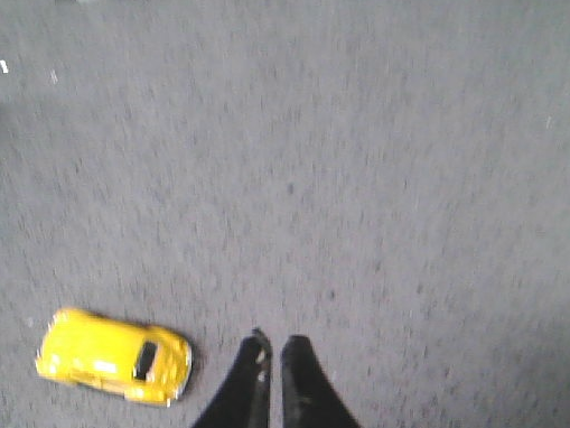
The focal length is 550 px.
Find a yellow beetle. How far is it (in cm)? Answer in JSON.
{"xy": [139, 362], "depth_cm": 34.9}
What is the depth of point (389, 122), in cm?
43.9
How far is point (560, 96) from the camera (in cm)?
42.2
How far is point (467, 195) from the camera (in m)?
0.399
